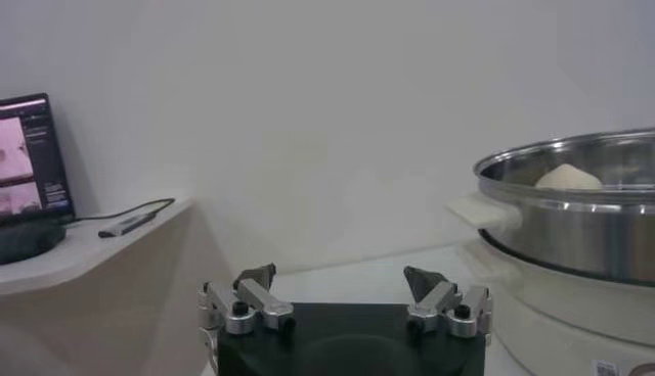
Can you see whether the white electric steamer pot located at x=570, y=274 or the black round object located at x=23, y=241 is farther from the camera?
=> black round object
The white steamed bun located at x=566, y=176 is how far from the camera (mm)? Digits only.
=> 407
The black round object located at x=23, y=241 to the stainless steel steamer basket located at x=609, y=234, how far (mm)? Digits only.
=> 668
